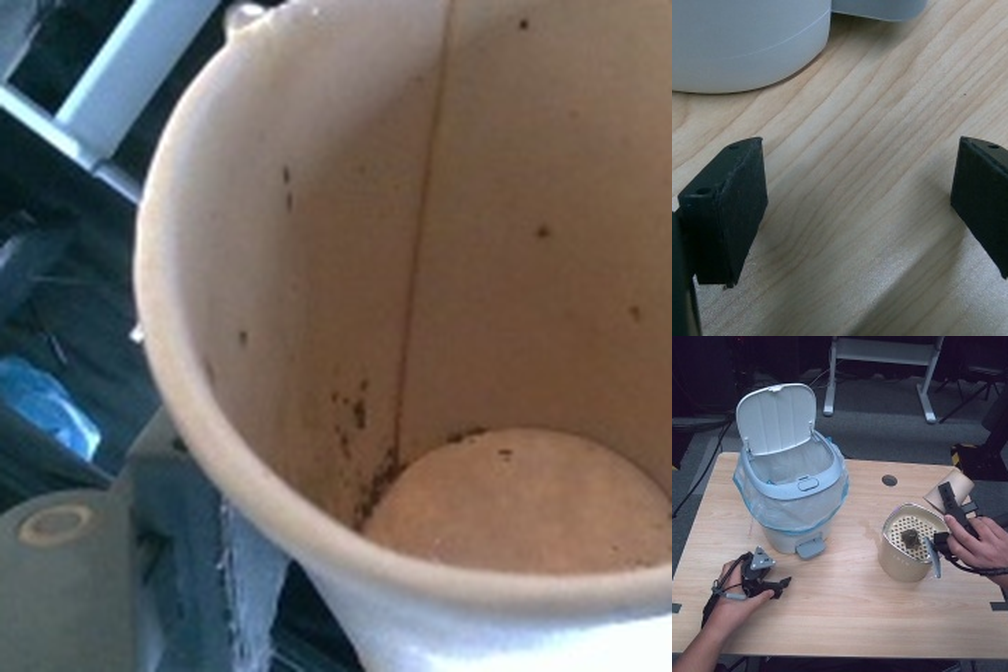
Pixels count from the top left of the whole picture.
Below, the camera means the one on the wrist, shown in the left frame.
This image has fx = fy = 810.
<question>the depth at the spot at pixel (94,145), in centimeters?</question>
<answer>about 198.4 centimeters</answer>
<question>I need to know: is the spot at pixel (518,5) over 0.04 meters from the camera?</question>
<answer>yep</answer>
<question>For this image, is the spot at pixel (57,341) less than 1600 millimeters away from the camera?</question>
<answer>nope</answer>
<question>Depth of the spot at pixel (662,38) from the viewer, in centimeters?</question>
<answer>about 7.6 centimeters</answer>
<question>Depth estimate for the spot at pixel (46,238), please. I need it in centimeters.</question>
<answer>about 189.2 centimeters</answer>
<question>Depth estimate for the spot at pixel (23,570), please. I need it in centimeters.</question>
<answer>about 6.5 centimeters</answer>
